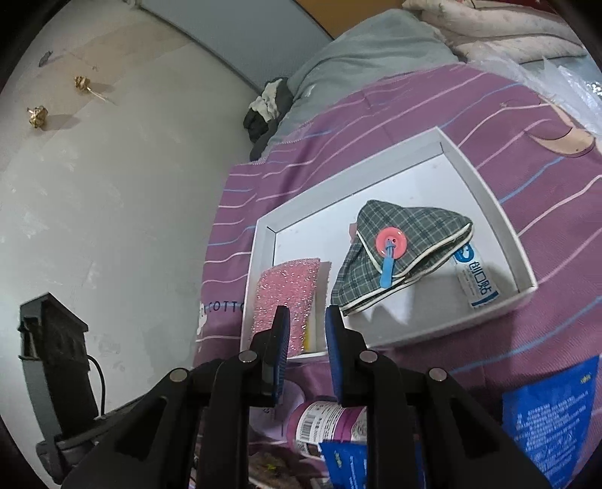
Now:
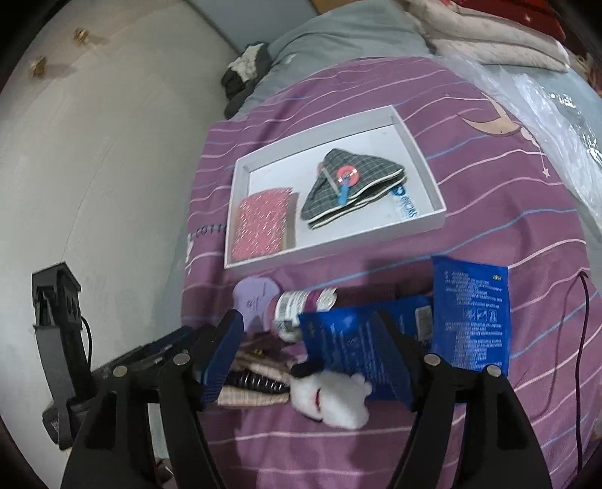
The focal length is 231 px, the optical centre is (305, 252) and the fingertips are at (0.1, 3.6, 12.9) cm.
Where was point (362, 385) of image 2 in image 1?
out of view
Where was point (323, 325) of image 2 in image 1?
[354, 460]
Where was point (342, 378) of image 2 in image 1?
out of view
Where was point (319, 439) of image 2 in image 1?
out of view
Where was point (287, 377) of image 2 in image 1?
out of view
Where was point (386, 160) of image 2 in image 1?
[445, 212]
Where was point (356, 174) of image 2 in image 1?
[404, 239]
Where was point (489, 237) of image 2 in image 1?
[588, 318]
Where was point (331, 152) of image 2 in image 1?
[367, 205]
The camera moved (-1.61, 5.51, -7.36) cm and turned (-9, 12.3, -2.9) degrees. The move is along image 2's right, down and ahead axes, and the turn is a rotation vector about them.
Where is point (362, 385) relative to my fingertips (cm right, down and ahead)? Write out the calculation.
Match in image 1: out of view, so can't triangulate
Depth by eye ≈ 16.8 cm
Right of the camera ≈ 4.9 cm
Down from the camera ≈ 11.3 cm
Offset = (right, down, depth) - fingertips = (4.9, 11.3, 16.8) - (0.1, 3.6, 12.9) = (4.8, 7.7, 3.9) cm
If I closed now, would that point be between the fingertips? no
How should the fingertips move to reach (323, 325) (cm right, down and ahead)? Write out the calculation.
Match in image 1: (354, 460)
Lens distortion: too large to triangulate
Depth by eye ≈ 19.6 cm
Right of the camera ≈ 1.6 cm
Down from the camera ≈ 6.4 cm
Offset = (right, down, depth) - fingertips = (1.6, 6.4, 19.6) - (0.1, 3.6, 12.9) = (1.5, 2.8, 6.7) cm
If I closed now, would that point be between the fingertips? no
